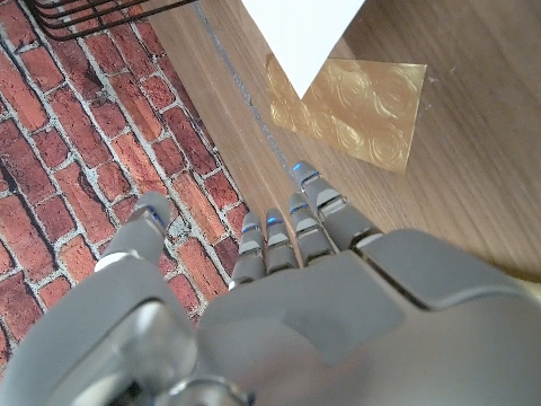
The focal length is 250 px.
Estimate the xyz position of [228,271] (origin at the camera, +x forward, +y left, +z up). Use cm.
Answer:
(58.9, 10.5, -15.0)

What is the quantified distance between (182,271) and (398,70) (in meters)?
0.522

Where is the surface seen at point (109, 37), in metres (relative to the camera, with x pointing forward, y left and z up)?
(0.586, 0.399, 0.374)

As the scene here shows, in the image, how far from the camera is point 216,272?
1.903ft

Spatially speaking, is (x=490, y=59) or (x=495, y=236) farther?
(x=495, y=236)

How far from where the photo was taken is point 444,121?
0.579 feet

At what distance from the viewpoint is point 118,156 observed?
55.5 cm

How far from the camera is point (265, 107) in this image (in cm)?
36.2

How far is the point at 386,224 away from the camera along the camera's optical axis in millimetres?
267

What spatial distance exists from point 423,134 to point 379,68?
0.174 feet

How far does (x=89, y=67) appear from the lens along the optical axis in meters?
0.556

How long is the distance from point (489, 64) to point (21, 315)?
2.385 ft

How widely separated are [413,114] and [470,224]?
3.34 inches

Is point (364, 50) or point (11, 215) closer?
point (364, 50)

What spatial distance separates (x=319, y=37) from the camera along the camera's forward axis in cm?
13.4

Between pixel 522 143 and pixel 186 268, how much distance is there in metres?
0.548

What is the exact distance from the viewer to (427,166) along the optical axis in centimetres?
20.0

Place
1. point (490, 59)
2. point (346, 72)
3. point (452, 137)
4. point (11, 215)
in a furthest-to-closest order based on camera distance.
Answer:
point (11, 215), point (346, 72), point (452, 137), point (490, 59)

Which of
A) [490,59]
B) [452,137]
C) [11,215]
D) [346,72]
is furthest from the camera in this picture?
[11,215]

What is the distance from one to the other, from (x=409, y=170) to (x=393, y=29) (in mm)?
93

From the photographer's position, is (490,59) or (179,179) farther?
(179,179)

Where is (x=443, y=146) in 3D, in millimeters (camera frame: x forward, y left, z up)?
(184, -114, 35)

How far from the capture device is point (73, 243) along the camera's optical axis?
1.615 feet
